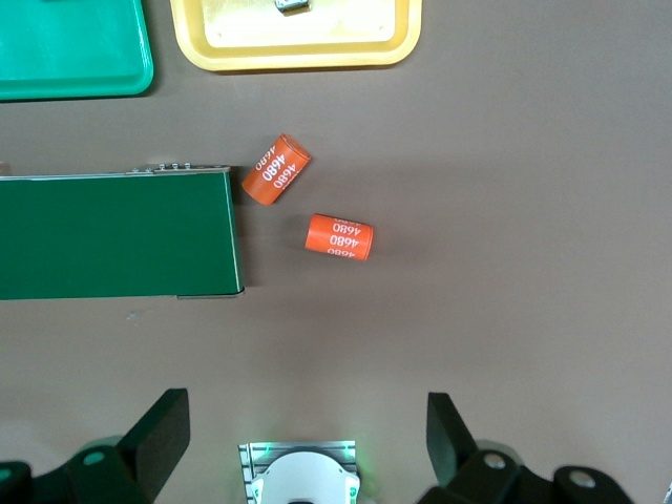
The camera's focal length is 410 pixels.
> The gripper needs to line up with the yellow tray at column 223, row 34; what side-to-side move does that take? Give it in m.
0.118 m to the left
> How far ahead of the fingertips is the yellow tray, measured along the gripper's pointing direction? Give it in m.
0.331 m
> I want to point straight at the yellow tray. In my camera view, up or down?
up
